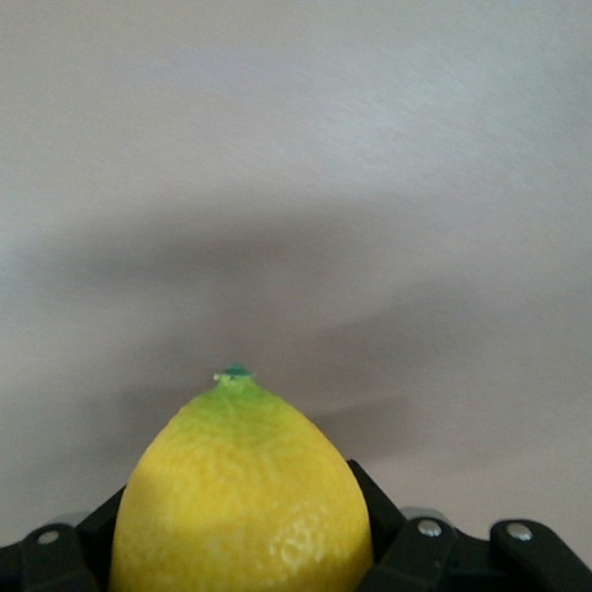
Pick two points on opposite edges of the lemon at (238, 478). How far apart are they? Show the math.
Actual size ≈ 5.5 cm
Endpoints: (130, 478), (354, 478)
Apparent size = 354 - 130 = 224 px
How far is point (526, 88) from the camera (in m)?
0.17
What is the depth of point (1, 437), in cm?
20.8
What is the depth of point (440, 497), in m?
0.20
